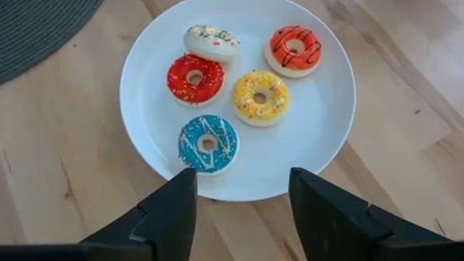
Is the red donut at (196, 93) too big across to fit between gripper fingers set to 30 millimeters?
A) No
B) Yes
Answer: B)
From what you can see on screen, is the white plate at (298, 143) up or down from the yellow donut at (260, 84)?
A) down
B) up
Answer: A)
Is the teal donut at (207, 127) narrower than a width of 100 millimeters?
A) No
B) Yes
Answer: B)
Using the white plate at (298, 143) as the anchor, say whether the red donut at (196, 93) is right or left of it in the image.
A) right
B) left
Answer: B)
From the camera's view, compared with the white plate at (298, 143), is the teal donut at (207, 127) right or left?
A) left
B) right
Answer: A)
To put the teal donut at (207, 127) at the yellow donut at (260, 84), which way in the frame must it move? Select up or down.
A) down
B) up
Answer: B)
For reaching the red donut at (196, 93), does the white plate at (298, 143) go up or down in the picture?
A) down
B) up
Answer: B)
